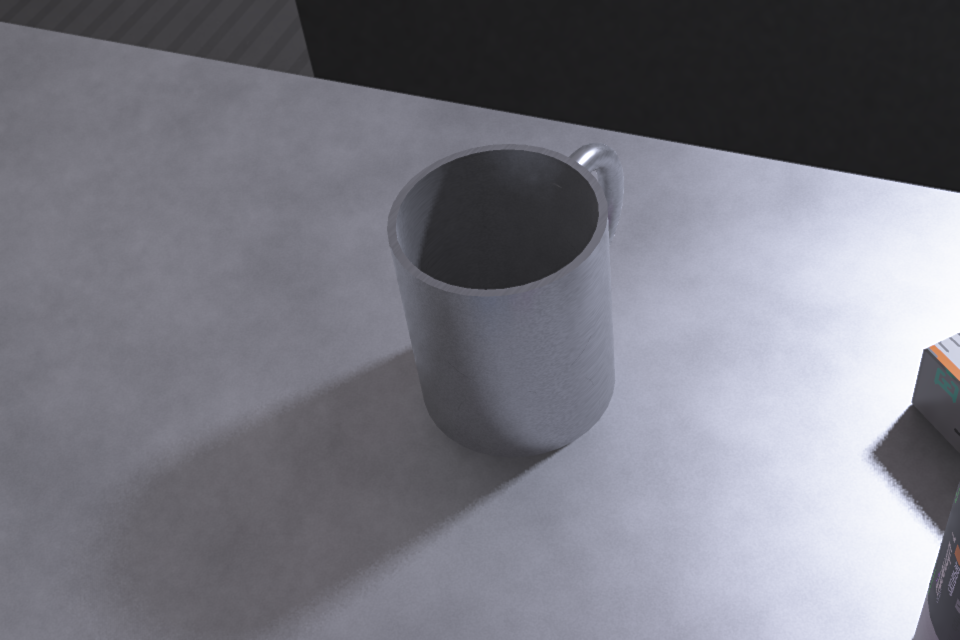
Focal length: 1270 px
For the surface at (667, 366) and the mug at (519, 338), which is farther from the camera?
The surface at (667, 366)
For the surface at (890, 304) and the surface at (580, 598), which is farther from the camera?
The surface at (890, 304)
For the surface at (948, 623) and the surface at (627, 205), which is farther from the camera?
The surface at (627, 205)
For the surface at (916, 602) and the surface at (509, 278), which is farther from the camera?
The surface at (509, 278)
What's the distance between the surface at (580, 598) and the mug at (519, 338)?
89 millimeters
